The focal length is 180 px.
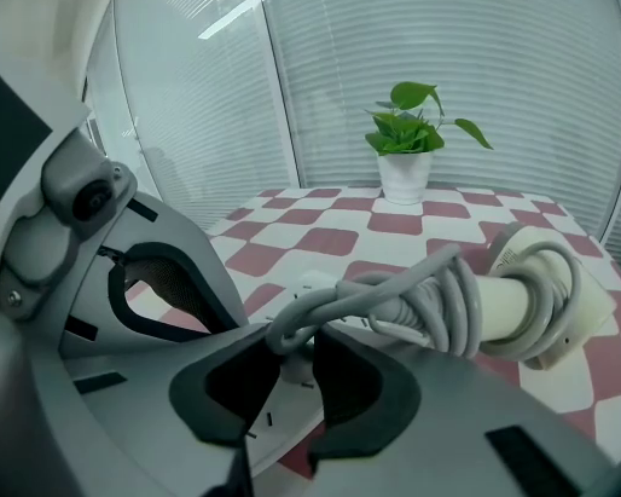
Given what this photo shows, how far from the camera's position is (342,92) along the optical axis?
1.204 feet

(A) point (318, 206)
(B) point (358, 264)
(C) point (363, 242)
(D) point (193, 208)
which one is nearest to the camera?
(B) point (358, 264)

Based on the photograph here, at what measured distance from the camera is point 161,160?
770mm

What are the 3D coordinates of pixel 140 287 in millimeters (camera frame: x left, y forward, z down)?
(282, 235, 71)

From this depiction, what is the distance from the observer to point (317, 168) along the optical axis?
1.730 ft

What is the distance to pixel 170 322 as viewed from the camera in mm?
178

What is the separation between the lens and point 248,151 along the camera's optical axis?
572 mm

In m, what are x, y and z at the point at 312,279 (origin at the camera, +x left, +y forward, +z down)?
(-0.002, 0.168, 0.029)

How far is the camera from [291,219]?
13.71 inches

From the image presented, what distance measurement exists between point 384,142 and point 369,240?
0.551 feet

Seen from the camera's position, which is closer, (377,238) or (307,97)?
(377,238)

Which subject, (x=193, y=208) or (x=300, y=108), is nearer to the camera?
(x=300, y=108)

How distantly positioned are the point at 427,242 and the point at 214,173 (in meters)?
0.80

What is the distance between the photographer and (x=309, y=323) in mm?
78

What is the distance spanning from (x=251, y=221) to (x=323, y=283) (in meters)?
0.26

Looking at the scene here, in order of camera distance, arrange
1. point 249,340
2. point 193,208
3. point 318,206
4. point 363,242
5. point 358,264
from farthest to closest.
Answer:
point 193,208 → point 318,206 → point 363,242 → point 358,264 → point 249,340

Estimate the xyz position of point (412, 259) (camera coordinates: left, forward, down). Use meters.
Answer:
(-0.124, 0.208, 0.015)

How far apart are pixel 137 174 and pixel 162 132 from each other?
652mm

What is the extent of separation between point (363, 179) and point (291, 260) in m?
0.38

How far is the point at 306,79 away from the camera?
370 millimetres

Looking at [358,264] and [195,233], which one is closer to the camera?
[195,233]

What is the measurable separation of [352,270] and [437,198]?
0.27 m

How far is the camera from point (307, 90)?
0.39 metres
